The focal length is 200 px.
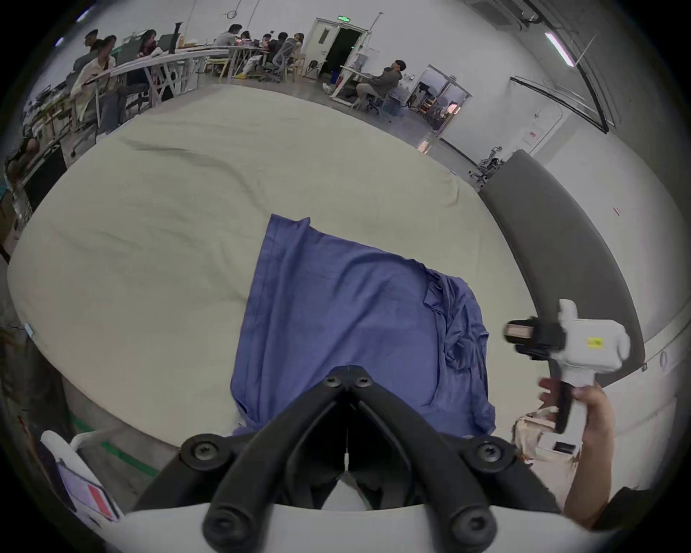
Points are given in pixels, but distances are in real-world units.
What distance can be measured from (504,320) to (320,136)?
35.65 inches

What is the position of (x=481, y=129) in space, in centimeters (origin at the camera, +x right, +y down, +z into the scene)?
(465.1, -505.5, 479.1)

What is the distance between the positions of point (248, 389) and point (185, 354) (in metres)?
0.095

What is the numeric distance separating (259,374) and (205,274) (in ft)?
0.541

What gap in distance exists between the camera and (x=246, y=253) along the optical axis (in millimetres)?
304

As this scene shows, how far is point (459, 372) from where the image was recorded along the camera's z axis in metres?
0.346

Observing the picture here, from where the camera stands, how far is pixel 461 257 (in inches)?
22.78

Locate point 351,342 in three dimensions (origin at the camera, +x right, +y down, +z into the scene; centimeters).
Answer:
(0.8, 9.7, 29.7)

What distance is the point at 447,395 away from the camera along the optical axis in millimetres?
310

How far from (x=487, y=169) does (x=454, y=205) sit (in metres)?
4.870

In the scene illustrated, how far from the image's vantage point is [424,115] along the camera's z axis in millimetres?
5363

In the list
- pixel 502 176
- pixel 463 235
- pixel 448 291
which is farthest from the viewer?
pixel 502 176

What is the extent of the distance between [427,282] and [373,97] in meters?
4.292

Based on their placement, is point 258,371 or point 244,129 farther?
point 244,129

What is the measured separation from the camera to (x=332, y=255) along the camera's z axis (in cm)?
37.1

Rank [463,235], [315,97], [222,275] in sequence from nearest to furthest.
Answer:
1. [222,275]
2. [463,235]
3. [315,97]

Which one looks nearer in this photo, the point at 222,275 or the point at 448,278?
the point at 222,275

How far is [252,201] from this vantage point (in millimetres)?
361

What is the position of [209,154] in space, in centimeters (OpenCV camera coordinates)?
(-34.2, -30.7, 37.9)

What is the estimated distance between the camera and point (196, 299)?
237 millimetres

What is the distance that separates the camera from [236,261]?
29.1 cm

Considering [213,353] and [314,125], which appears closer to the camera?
[213,353]

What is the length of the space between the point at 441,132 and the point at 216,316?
7927mm
